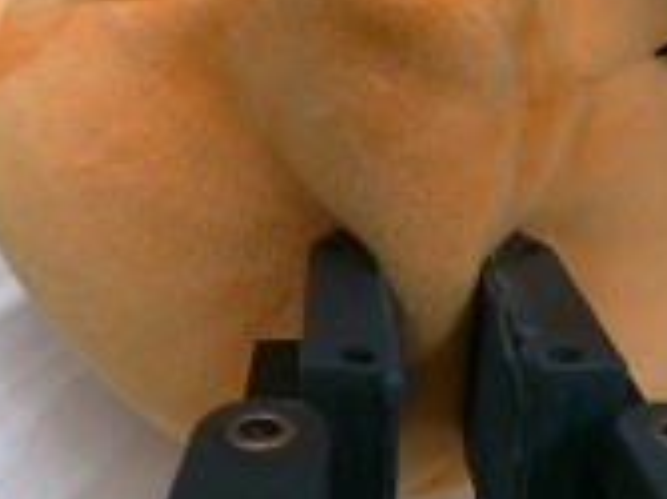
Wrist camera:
What depth would a depth sensor at the camera report for the round orange plush toy at <385, 77> in centimeters? Return JSON. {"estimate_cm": 8.7}
Estimate how far from the lens the spot at <665, 29> is. Report lengths in centimeters. Return JSON. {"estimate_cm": 10.5}
From the spot at <665, 29>, how far is the round orange plush toy at <385, 77> in centimeters? Return JSON. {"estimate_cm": 4.1}
Which is the closer of the two, the spot at <197, 477> or the spot at <633, 45>? Return JSON. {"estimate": "spot at <197, 477>"}
Find the distance between the spot at <393, 233> and the camera. Report lengths in centimeters. Return JSON. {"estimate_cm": 9.4}
What depth does the camera see the spot at <49, 13> at in centimeters? Return JSON. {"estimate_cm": 11.0}
I'm wondering how far the spot at <393, 233> is from the spot at <197, 477>. Report lengths in centimeters. Return JSON. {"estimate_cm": 3.8}
Given 20cm, is the spot at <157, 105> nearer the camera than that? Return JSON. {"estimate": true}
